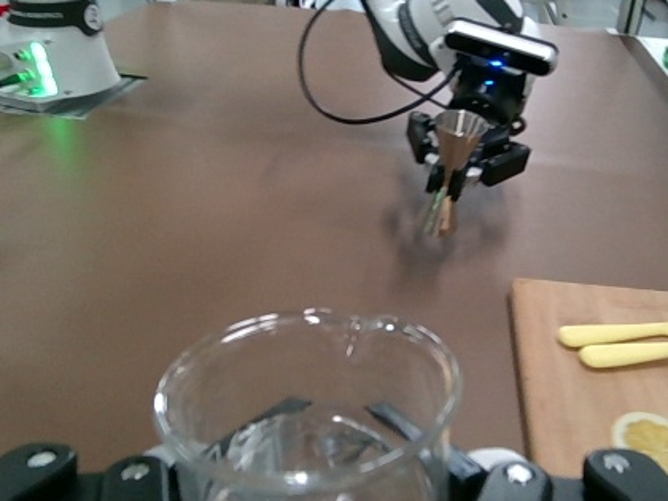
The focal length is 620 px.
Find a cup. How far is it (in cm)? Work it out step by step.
Pixel: (298, 476)
Edges: (163, 439), (447, 439)
Size in pixels = 447 - 163 = 284 px
Physical size ≈ 5.2 cm
Depth = focal length * physical size / size in pixels = 620 * 5.2 / 284 = 11.4 cm
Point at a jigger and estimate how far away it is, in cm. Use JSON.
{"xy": [462, 129], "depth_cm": 56.2}
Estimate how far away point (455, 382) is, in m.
0.130
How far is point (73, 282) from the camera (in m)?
0.563
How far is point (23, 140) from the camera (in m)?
0.815
